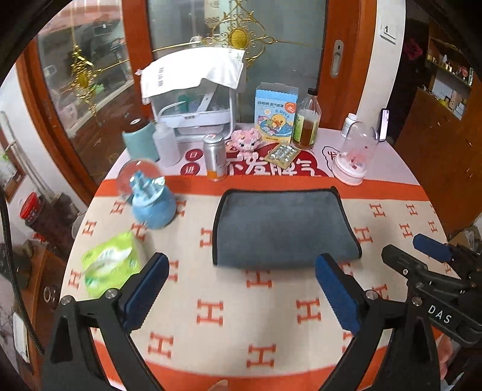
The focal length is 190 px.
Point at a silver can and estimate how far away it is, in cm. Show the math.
Pixel: (214, 156)
Edge pixels: (204, 158), (226, 156)
Apparent size = sqrt((226 - 204)^2 + (158 - 156)^2) = 22 px
Real size ≈ 5.0 cm
Depth = focal length * real size / apparent size = 190 * 5.0 / 22 = 43.2 cm
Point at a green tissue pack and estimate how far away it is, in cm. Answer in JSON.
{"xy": [111, 265], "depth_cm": 25.9}
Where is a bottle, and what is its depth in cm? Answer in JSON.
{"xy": [307, 120], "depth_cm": 47.0}
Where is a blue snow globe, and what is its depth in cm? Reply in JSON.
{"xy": [151, 201], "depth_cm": 33.0}
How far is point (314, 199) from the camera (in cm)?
41.1
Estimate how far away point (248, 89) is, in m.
0.60
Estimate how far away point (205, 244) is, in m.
0.36
